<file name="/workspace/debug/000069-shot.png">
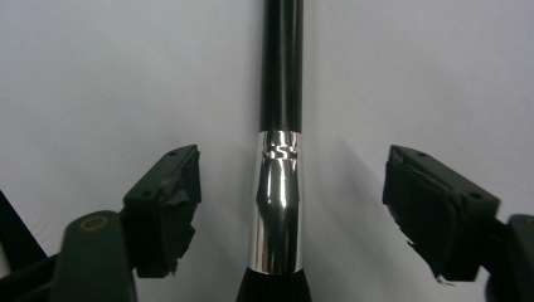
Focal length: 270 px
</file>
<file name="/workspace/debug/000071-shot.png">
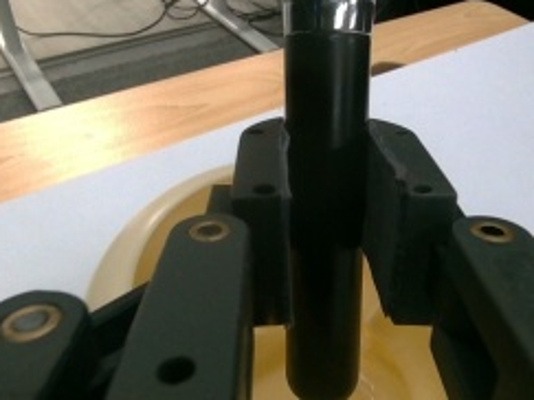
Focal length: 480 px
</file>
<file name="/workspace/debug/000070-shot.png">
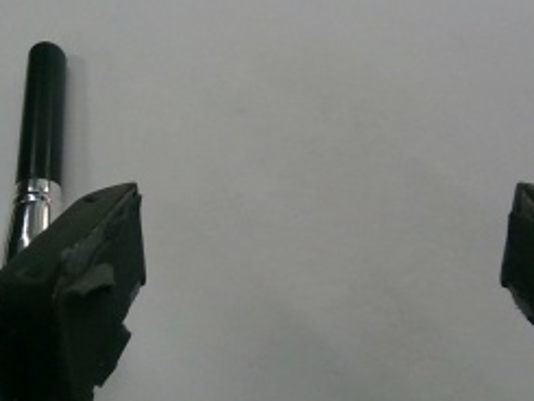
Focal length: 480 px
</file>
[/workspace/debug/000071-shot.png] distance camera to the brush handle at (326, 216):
10.6 centimetres
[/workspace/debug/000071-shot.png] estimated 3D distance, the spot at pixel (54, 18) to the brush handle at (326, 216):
203.7 centimetres
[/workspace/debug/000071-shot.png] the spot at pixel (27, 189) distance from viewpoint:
28.7 centimetres
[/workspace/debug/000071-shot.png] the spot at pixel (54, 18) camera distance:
184.5 centimetres
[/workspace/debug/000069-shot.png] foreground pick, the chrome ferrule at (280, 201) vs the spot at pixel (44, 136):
the chrome ferrule at (280, 201)
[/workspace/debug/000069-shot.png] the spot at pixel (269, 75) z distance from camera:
10.3 centimetres
